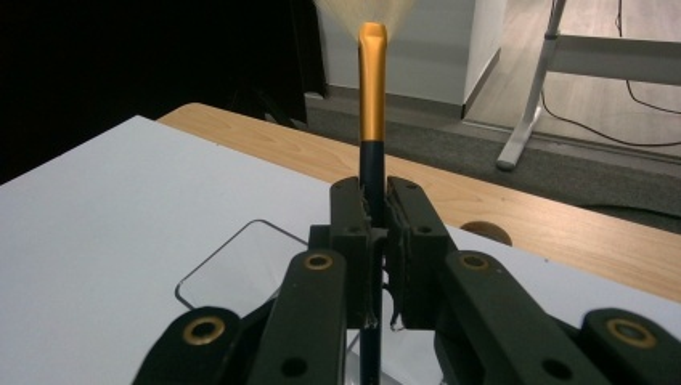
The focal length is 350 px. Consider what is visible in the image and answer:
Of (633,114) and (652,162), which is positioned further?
(633,114)

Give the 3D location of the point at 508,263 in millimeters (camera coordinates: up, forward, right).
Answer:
(-58, 281, 136)

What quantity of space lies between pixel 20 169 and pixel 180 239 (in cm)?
79.6

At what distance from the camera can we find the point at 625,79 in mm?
1276

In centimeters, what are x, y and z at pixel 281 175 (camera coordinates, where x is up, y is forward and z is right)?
(1.9, 40.2, -6.7)

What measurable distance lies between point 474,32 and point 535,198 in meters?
1.346

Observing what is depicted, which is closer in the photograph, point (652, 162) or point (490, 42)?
point (652, 162)

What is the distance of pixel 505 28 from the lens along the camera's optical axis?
2493mm

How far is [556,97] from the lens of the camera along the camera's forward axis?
1729 millimetres

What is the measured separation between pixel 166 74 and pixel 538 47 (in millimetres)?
2178

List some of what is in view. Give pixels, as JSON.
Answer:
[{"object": "makeup brush", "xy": [371, 121]}]

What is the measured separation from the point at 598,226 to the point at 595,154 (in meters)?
1.320

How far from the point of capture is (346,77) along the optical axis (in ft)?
6.135

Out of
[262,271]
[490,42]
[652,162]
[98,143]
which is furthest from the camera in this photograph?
[490,42]

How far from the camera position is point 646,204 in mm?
1174

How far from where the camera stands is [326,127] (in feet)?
5.740

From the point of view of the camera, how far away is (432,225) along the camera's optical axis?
79 millimetres

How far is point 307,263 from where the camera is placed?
0.070m
